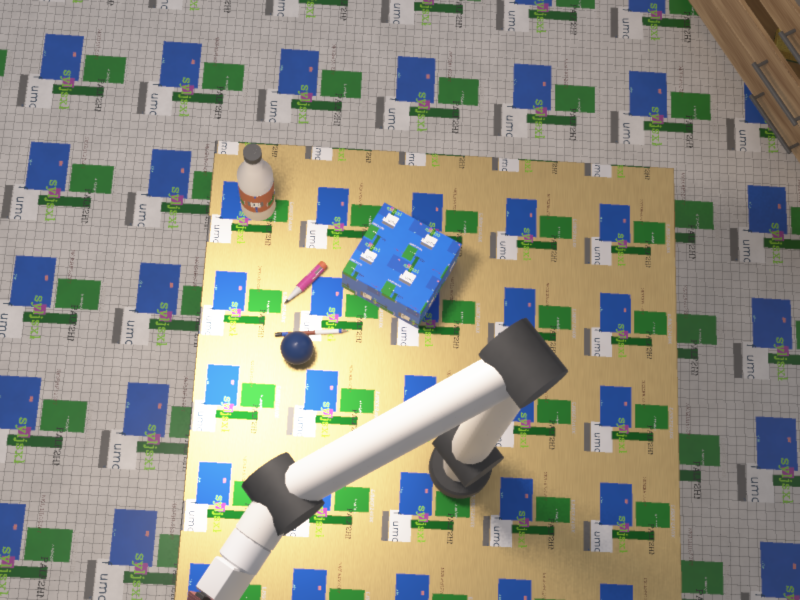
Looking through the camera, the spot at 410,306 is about 2.36 meters away.
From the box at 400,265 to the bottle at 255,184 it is 0.28 meters.
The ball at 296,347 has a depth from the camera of 2.35 meters.
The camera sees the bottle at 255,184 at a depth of 2.33 meters.
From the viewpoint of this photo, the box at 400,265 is 2.38 meters away.
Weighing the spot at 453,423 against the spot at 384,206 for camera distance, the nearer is the spot at 453,423.
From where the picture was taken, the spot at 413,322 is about 2.41 meters away.
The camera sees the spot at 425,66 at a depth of 3.34 meters.
